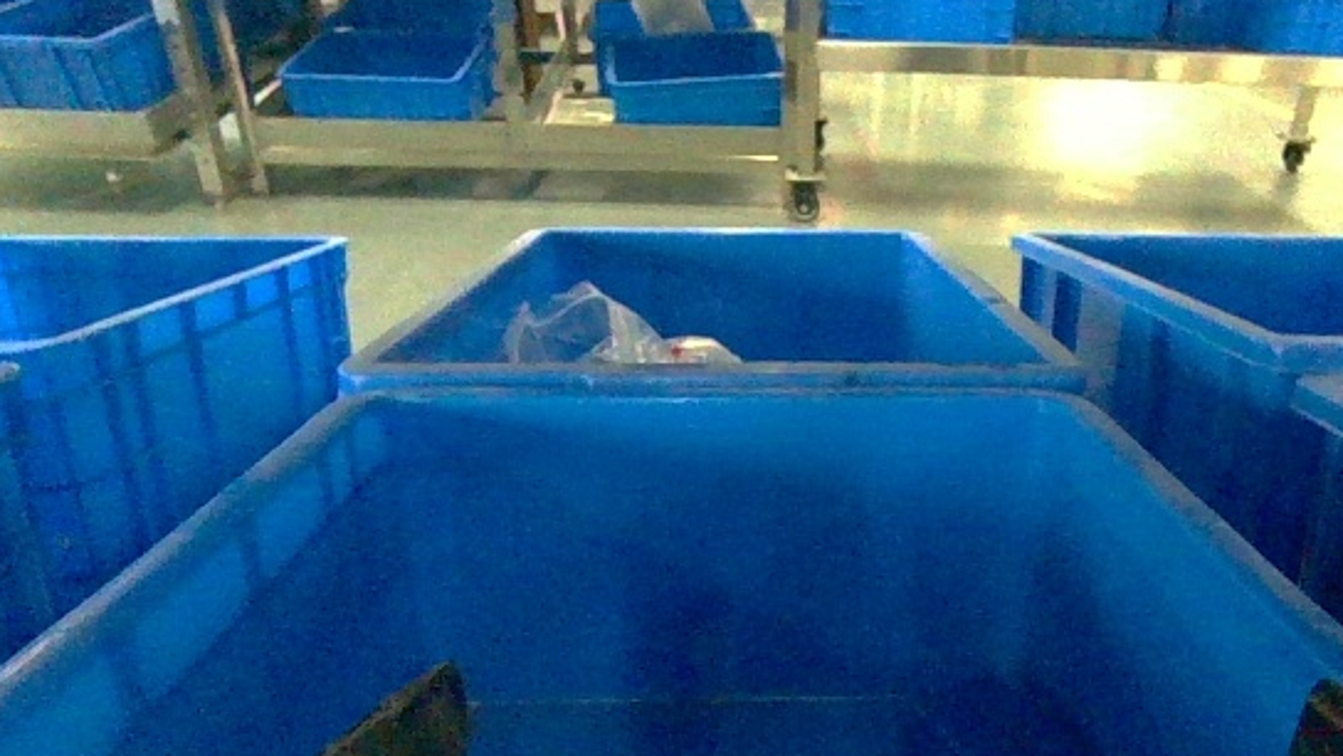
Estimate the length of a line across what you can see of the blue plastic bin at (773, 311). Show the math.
Actual size: about 34.3 cm
Opposite edges: (425, 311), (1013, 311)
Size in pixels = 1013 - 425 = 588 px
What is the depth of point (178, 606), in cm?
27.9
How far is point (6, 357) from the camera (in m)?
0.493
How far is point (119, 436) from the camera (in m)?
0.561
